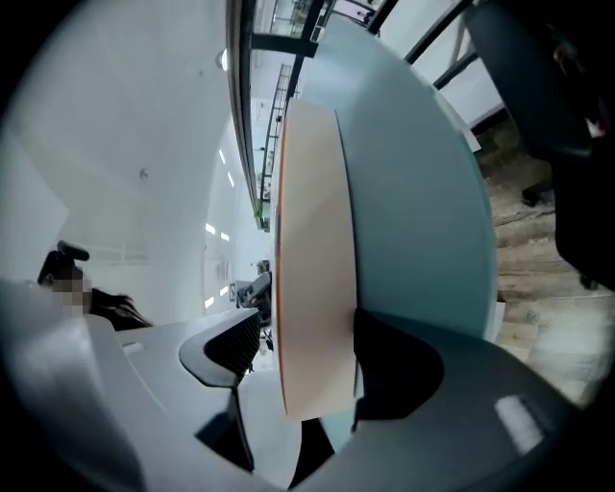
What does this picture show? A fisheye view, turned sideways, of a gripper with black-padded fingers at a pale blue-green table with a flat cream-coloured panel, in a bright room with a dark chair, a wood-look floor and a person with a blurred face at one side.
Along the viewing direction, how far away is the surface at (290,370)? 2.8 inches
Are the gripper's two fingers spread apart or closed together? Spread apart
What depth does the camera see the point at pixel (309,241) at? 3.5 inches
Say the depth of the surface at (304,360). 2.9 inches
